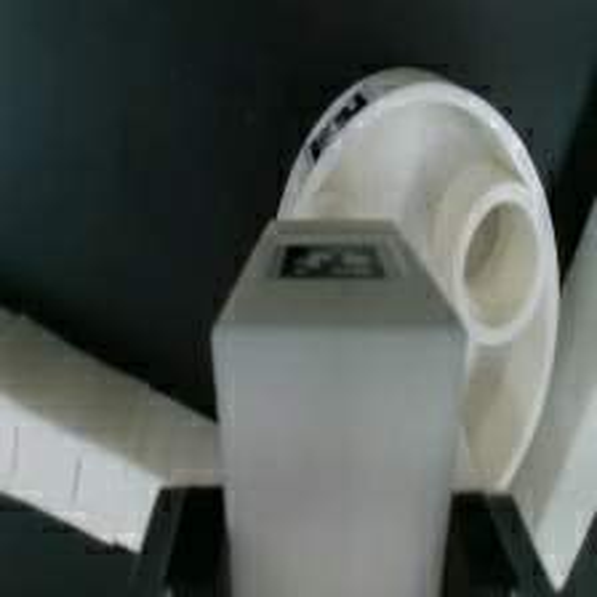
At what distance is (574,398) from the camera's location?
15.8cm

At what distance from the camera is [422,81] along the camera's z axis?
0.119 metres

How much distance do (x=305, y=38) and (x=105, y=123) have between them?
74 millimetres

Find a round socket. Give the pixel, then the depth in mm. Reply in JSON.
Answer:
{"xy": [502, 259], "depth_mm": 160}

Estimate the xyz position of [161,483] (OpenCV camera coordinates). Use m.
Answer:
(-0.051, 0.038, 0.151)

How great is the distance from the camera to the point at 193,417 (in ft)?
0.578

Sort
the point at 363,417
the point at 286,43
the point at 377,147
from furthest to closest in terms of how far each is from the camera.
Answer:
the point at 286,43
the point at 377,147
the point at 363,417

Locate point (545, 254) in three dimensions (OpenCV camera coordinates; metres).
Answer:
(0.075, -0.007, 0.131)

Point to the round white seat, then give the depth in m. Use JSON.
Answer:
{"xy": [401, 187], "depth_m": 0.133}

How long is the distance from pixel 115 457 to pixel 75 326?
0.040 meters

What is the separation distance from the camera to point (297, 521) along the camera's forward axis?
0.071 m

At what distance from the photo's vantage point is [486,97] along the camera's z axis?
0.160 meters

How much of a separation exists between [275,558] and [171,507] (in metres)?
0.022

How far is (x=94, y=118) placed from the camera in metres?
0.152

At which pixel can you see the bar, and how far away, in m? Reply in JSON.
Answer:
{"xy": [75, 427], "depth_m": 0.147}

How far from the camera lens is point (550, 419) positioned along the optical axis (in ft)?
0.536

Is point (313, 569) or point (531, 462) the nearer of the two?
point (313, 569)

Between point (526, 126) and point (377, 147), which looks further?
point (526, 126)

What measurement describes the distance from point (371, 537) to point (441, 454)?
14mm

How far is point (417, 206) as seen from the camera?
135mm
